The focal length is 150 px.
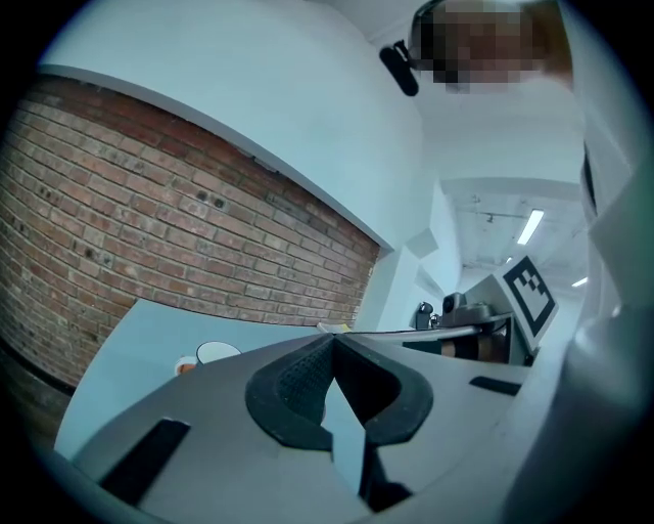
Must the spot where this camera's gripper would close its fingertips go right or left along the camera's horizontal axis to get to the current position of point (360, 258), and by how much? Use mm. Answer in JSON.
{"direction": "right", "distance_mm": 202}

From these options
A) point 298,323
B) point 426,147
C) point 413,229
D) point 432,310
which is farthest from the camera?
point 432,310

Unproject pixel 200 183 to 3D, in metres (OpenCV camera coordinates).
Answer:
(-0.466, -0.278, 0.429)

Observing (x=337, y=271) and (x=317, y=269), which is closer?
(x=317, y=269)

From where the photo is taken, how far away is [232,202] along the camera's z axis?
20.36 inches

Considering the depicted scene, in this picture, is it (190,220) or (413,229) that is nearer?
(190,220)

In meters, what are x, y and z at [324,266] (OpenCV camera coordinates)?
(-0.028, 0.034, 0.856)

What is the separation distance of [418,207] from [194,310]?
1.435 meters

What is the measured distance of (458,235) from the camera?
2.945 metres

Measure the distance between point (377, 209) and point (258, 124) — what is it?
0.717 metres

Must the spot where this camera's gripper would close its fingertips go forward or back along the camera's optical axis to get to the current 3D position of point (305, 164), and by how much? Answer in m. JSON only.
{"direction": "forward", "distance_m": 0.428}

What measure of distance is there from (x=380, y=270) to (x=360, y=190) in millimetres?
609

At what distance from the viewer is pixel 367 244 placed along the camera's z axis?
3.485ft

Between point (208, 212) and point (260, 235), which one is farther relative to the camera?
point (260, 235)

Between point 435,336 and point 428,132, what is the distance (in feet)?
6.819

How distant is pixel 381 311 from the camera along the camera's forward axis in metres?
1.005

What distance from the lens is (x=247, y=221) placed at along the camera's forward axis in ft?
1.866

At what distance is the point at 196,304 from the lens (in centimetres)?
47.9

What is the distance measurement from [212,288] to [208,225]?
0.240m

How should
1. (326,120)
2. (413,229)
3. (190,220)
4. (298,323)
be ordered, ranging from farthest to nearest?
(413,229)
(298,323)
(326,120)
(190,220)

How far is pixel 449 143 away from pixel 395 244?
1.176m

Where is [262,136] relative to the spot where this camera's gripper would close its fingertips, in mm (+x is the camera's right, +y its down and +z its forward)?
(-237, -475, 307)

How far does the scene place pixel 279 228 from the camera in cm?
65.9

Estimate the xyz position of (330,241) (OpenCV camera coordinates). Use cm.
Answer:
(0.6, -10.8, 85.3)

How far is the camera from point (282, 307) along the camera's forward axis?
0.728 m

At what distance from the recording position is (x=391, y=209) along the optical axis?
3.113 feet

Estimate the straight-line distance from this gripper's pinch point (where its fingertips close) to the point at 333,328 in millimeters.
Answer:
874
